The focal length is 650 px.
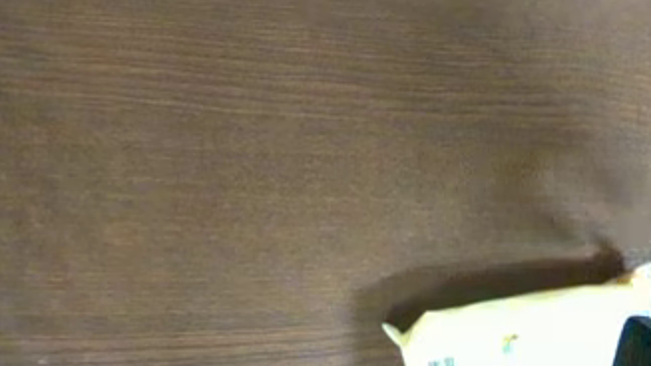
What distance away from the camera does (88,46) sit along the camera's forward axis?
0.398 meters

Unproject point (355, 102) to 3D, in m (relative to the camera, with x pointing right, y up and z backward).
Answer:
(0.019, 0.054, -0.426)

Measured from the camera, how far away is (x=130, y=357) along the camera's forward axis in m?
0.403

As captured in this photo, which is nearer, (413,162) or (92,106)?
(92,106)

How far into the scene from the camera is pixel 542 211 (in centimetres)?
44.6

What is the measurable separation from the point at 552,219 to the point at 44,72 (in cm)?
34.7

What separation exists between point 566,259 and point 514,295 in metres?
0.044

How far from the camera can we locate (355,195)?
1.396 feet

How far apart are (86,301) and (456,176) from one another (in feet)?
0.820

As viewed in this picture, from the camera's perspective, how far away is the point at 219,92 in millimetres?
412

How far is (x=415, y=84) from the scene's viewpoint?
1.417 ft

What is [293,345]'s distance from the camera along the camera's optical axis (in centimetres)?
41.9

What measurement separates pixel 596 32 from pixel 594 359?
0.719 ft

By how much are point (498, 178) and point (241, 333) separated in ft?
0.647

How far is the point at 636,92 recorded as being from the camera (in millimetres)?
458

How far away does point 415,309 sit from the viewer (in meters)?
0.432

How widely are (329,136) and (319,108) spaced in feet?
0.063

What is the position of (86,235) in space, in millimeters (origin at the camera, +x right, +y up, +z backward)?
(-148, -32, -399)

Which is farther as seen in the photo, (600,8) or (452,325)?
(600,8)

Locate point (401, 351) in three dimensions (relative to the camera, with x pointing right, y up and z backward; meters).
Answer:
(0.049, -0.108, -0.433)
